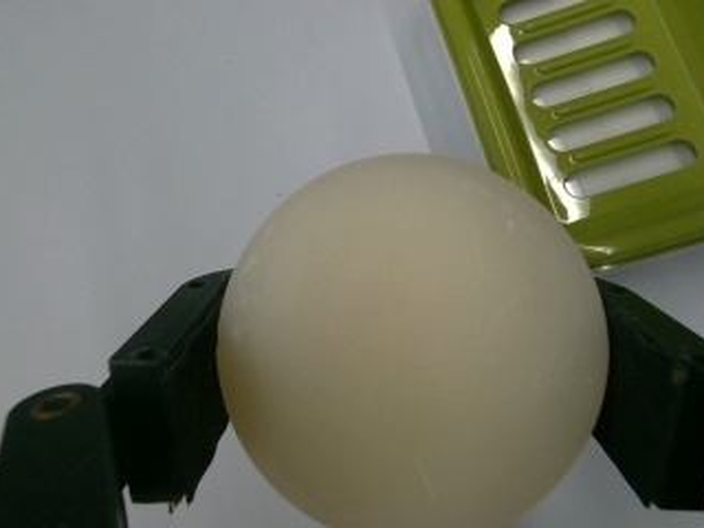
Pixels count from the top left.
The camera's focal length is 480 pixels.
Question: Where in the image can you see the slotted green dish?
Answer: [654, 122]

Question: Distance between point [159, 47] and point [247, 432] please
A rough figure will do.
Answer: 187mm

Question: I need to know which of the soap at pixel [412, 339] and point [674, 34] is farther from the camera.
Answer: Point [674, 34]

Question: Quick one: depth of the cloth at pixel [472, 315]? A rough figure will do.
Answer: The camera can't see the cloth from here.

